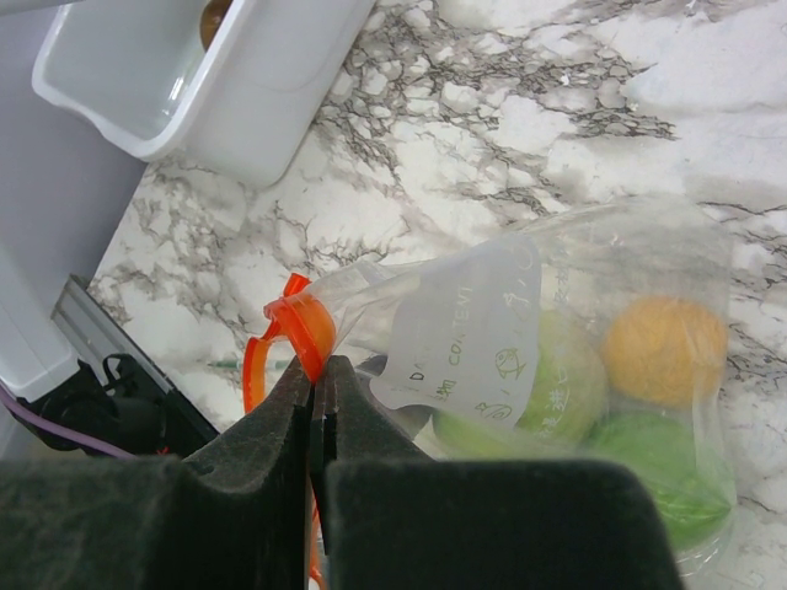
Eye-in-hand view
width of the orange ball at pixel x=662, y=355? Measure in m. Digits only.
Answer: 0.068
Please tell me the depth of the orange ball at pixel x=662, y=355 as seen from the camera. Measure in m. Digits only.
Answer: 0.283
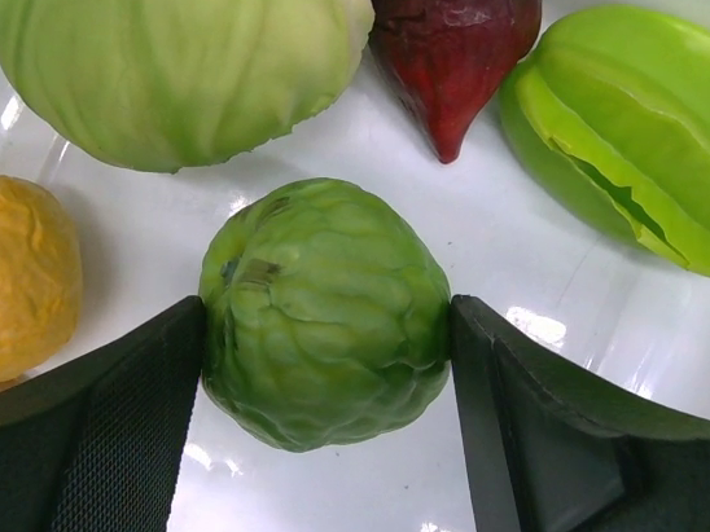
width of the food at pixel x=324, y=284? Measure in m. Digits only.
Answer: 0.057
Please tell me the depth of the food at pixel x=324, y=284 as seen from the camera. Measure in m. Digits only.
Answer: 0.122
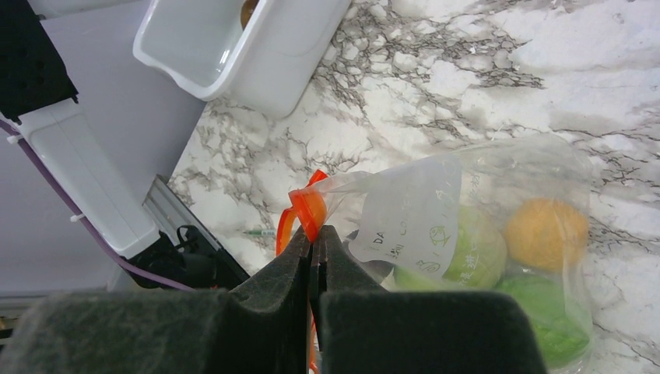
Please tell me the depth of the orange ball at pixel x=546, y=231 as seen from the camera. Measure in m. Digits only.
Answer: 0.278
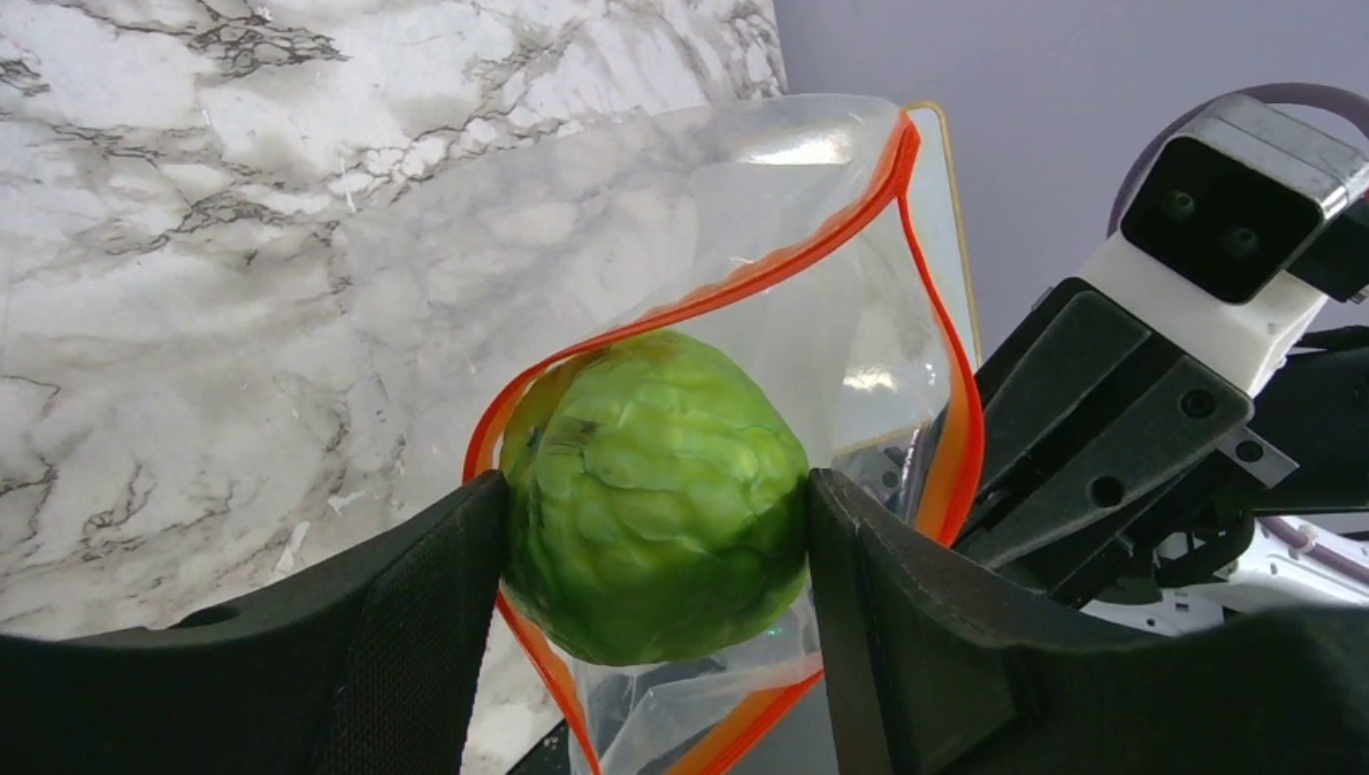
Please tell me the depth of the food at pixel x=653, y=464 as seen from the camera. Measure in m. Digits only.
Answer: 0.120
